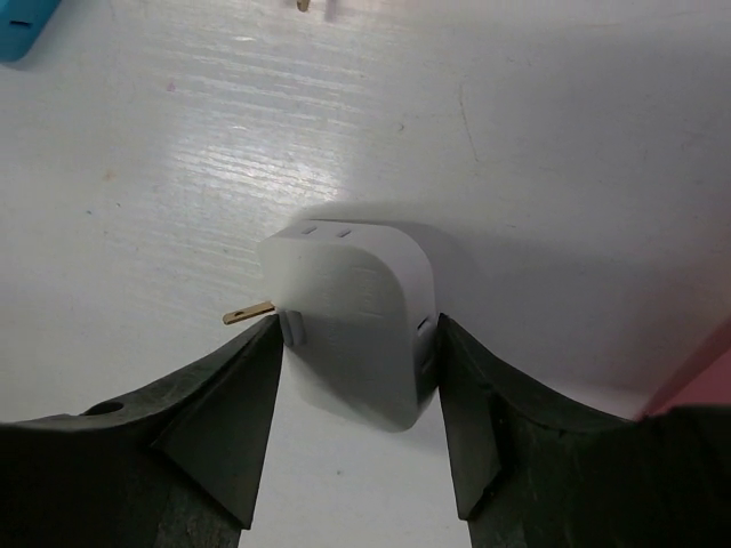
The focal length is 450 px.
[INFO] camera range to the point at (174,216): 15.7 centimeters.
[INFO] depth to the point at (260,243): 13.3 centimeters.
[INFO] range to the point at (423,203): 13.8 centimeters.
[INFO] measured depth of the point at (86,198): 16.0 centimeters.
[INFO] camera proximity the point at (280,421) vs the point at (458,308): The point at (458,308).
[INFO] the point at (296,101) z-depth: 13.2 centimeters.
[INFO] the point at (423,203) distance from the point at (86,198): 12.1 centimeters.
